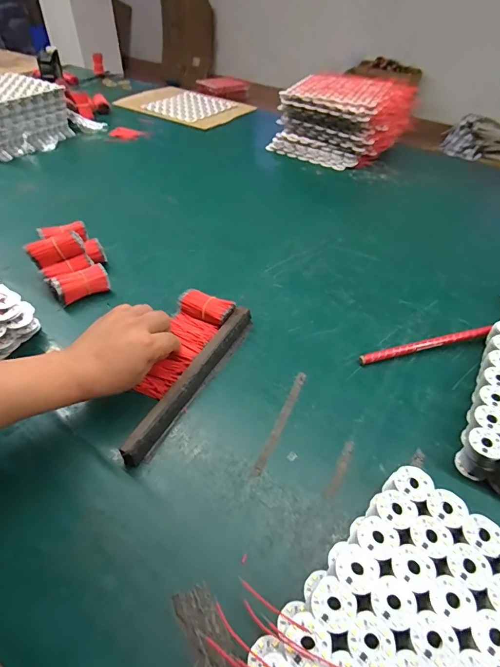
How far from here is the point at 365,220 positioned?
0.742m

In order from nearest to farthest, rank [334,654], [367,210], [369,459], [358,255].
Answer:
[334,654] < [369,459] < [358,255] < [367,210]

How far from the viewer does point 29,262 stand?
61.6 cm

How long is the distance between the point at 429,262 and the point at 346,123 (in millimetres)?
421

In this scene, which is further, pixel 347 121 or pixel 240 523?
pixel 347 121

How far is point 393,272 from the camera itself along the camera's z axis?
61.5cm

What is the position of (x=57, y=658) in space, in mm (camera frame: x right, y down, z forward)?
(-136, 229, 274)

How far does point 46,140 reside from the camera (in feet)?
3.138

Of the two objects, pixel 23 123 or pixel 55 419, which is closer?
pixel 55 419

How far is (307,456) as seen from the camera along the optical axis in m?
0.391

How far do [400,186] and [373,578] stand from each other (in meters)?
0.810

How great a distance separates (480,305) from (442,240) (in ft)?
0.608

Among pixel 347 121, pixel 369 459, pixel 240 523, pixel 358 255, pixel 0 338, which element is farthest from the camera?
pixel 347 121

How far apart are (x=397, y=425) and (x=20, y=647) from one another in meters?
0.375

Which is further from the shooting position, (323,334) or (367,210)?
(367,210)

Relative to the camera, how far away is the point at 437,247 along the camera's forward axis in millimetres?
678

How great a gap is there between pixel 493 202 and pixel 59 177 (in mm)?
926

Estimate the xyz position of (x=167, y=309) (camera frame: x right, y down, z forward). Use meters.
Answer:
(-0.116, -0.034, 0.544)

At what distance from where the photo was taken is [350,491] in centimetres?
36.6

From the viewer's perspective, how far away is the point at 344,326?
526 millimetres

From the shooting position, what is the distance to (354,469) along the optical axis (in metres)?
0.381

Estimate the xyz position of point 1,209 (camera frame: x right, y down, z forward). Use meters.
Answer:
(-0.478, -0.238, 0.747)

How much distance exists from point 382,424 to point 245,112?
1.092 metres
